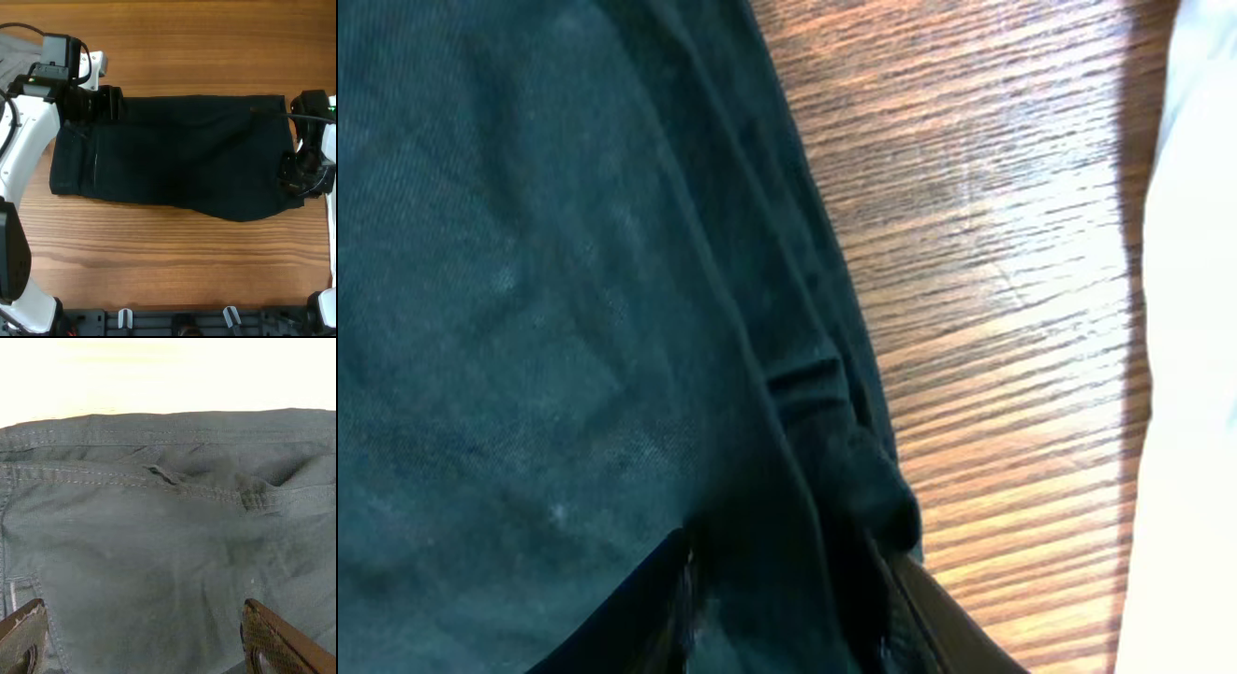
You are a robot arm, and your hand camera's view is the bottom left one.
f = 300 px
Sighting down the gripper, is the black fabric at 156,525 within 0.9 inches of that line? Answer in JSON.
=> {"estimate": false}
how far forward must the claw go to be level with the black fabric at 156,525
Answer in inches. No need to be exact. Answer in JSON.
=> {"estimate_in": 5}
